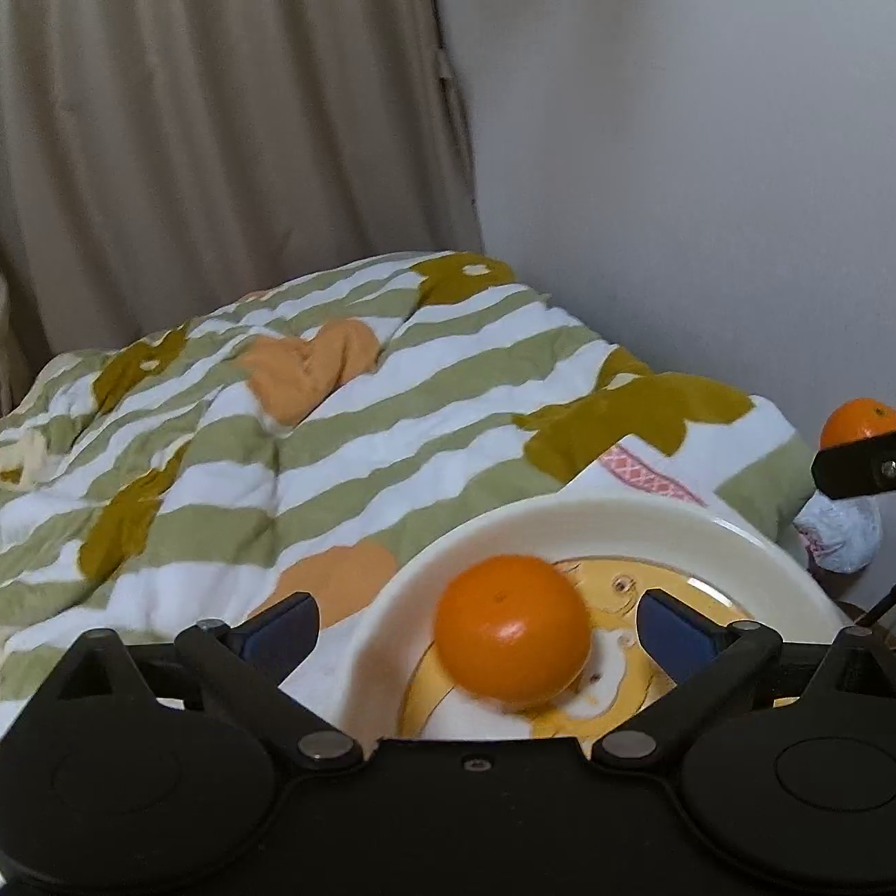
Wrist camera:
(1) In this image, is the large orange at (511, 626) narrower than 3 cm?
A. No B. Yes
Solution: A
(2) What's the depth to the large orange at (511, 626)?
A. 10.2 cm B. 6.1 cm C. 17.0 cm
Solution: C
